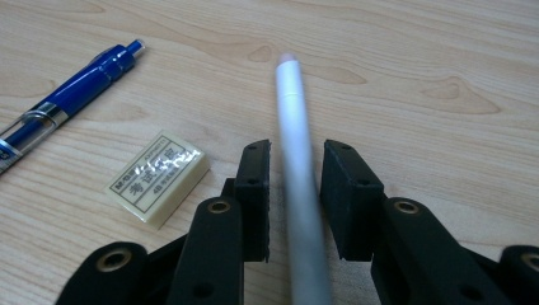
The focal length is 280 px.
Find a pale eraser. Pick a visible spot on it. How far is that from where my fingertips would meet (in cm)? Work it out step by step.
Where the fingertips would meet: pixel (290, 168), depth ≈ 11.2 cm
Pale eraser: pixel (158, 177), depth ≈ 10.0 cm
Ahead = object depth - fingertip depth = 10.0 - 11.2 = -1.2 cm
Right of the fingertips ≈ -4.9 cm
Down from the fingertips ≈ 0.3 cm
Straight-line distance = √(ahead² + right² + down²) = √((-1.2)² + (-4.9)² + 0.3²) = 5.1 cm
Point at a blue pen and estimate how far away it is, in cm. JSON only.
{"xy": [68, 101], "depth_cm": 12.3}
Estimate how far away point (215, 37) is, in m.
0.16
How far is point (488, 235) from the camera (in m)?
0.10
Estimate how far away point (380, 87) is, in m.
0.14
